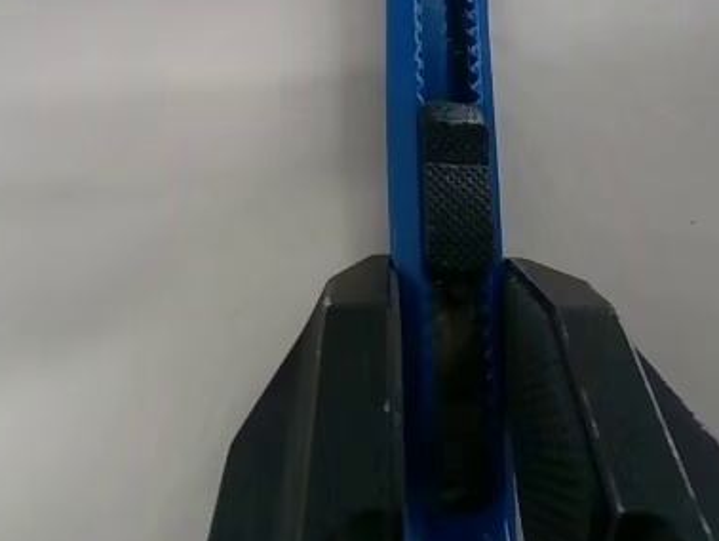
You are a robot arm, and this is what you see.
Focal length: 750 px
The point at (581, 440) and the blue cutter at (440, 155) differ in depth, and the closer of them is the point at (581, 440).
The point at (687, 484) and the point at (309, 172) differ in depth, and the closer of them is the point at (687, 484).
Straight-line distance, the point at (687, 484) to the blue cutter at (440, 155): 4.9cm.
